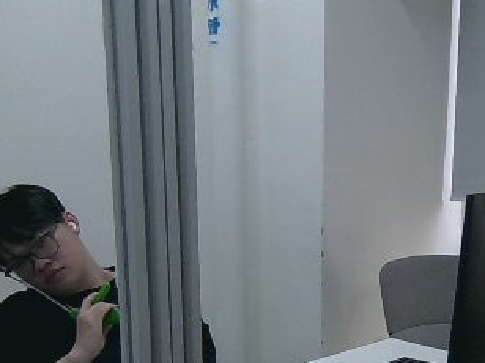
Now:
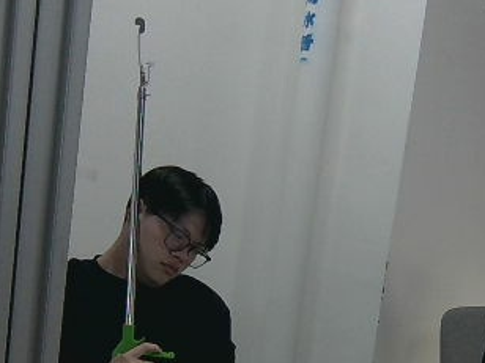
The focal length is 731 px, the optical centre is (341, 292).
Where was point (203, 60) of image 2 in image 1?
hidden
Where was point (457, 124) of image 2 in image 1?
[367, 89]
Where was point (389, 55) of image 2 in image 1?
[296, 32]
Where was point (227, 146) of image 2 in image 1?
hidden
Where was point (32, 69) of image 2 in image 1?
[167, 211]
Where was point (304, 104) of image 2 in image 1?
[221, 87]
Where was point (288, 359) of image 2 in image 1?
[241, 329]
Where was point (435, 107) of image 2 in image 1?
[346, 77]
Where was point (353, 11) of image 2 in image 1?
out of view
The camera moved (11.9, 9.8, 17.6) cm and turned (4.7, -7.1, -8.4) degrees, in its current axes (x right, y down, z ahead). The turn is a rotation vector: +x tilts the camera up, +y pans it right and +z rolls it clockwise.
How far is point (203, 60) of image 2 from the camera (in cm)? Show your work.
Same point in image 1: hidden, so can't triangulate
Depth by eye ~ 256.9 cm
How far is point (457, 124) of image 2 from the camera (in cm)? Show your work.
Same point in image 1: (367, 89)
Lens distortion: small
Without the rotation = (367, 89) rotated by (-4.7, 7.1, 8.4) degrees = (482, 162)
Shift in y = 162 - 124 = 38 px
Pixels from centre = 162 - 292 = -130 px
Depth = (focal length * move down - pixels from centre * move ahead) / shift = (731 * 9.8 - (-130) * 17.6) / 38 = (7163.8 - (-2288)) / 38 = 9451.8 / 38 = 248.7 cm
